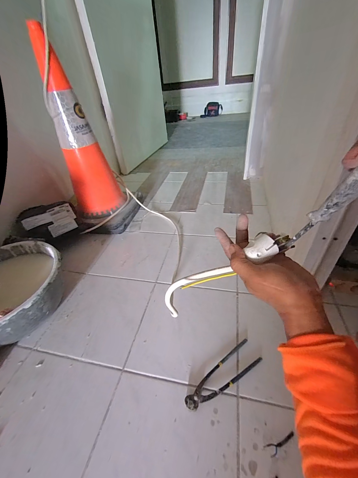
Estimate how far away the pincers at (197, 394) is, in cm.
51.5
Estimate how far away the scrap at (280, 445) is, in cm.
41.1
